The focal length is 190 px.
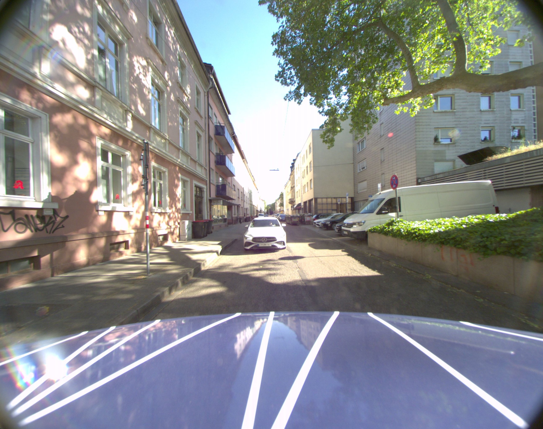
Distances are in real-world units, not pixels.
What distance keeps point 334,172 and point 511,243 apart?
25.6 meters

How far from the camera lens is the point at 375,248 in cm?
767

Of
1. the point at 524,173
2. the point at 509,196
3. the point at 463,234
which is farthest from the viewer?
the point at 509,196

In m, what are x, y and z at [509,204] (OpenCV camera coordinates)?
(13.38, -0.67, 10.77)

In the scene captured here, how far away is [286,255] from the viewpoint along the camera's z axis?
306 inches

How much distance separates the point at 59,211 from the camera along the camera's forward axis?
4483 mm

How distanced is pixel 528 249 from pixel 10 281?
9459mm

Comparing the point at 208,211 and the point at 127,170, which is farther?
the point at 208,211

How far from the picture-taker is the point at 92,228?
5318mm

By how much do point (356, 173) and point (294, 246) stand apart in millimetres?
21935

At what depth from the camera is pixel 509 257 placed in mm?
3398

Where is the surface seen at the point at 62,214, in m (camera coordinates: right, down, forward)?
(-5.02, -0.06, 4.56)

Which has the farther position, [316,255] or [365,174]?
[365,174]

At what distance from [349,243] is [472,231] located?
5.33 m

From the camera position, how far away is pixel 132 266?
18.6 feet

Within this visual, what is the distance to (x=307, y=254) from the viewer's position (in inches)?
304

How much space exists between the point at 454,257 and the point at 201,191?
46.2 ft

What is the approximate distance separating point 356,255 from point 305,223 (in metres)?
17.5

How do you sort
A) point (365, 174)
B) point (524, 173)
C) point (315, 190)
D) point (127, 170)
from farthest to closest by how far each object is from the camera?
1. point (315, 190)
2. point (365, 174)
3. point (524, 173)
4. point (127, 170)

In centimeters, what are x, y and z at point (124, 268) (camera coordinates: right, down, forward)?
(-425, 148, 547)

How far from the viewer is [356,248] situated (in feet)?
28.6

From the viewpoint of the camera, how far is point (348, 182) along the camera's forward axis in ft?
92.3

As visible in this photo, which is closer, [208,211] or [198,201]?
[198,201]
